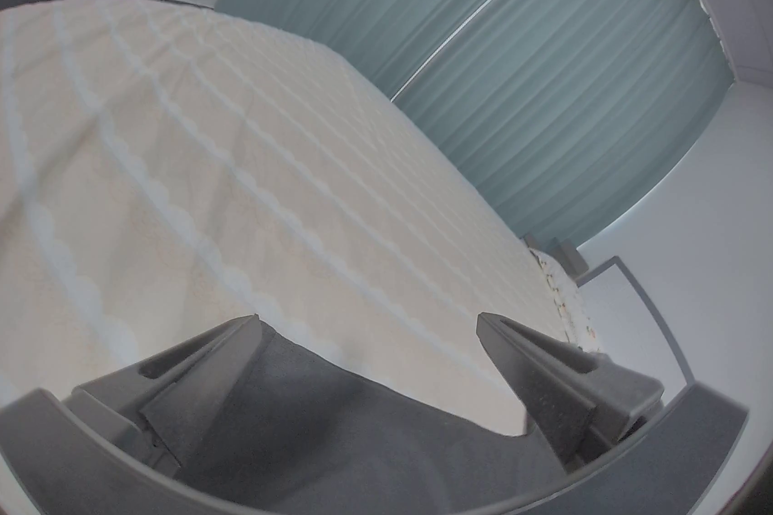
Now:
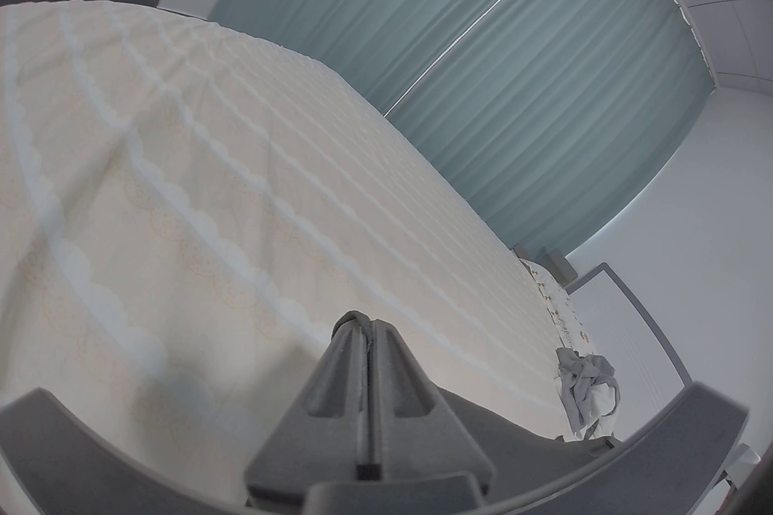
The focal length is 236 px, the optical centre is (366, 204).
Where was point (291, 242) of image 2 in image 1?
[246, 212]
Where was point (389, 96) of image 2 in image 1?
[396, 80]
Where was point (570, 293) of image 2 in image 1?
[579, 285]
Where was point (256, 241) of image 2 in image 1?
[208, 209]
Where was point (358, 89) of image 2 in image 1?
[365, 74]
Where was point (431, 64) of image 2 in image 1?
[439, 47]
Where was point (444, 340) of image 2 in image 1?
[416, 326]
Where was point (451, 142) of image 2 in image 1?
[460, 127]
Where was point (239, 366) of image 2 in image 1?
[167, 323]
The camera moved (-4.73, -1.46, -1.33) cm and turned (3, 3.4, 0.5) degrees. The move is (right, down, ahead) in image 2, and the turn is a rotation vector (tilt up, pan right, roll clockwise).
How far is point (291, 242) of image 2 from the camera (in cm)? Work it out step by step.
Match in image 1: (246, 212)
Lens distortion: too large to triangulate
Depth ≈ 18.6 cm
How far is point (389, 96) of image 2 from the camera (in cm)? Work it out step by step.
Match in image 1: (396, 80)
Lens distortion: too large to triangulate
Depth ≈ 142.5 cm
